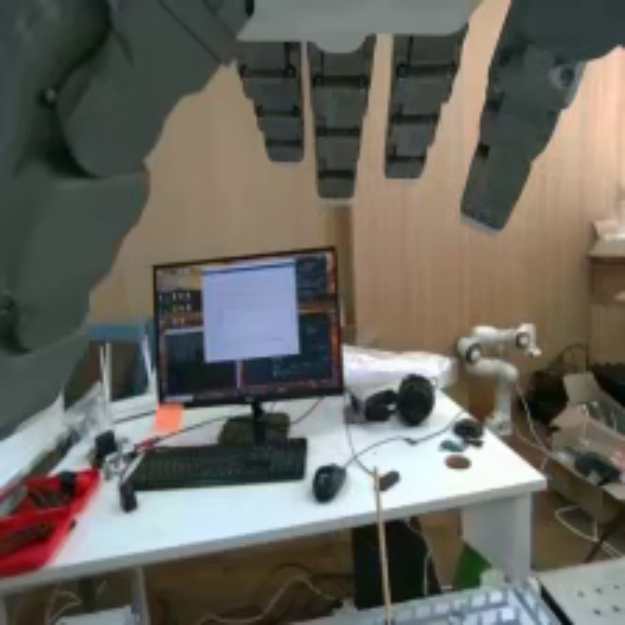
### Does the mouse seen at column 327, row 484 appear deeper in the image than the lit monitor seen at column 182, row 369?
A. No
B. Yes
A. No

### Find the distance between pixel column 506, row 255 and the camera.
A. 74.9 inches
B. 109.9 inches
B. 109.9 inches

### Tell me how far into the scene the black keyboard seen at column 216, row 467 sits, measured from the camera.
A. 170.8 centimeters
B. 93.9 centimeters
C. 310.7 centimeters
B. 93.9 centimeters

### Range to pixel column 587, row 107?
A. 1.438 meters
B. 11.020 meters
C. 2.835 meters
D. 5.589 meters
C. 2.835 meters

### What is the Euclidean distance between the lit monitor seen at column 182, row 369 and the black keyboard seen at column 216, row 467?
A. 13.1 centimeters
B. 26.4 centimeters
B. 26.4 centimeters

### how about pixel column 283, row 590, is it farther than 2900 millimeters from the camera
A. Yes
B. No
B. No

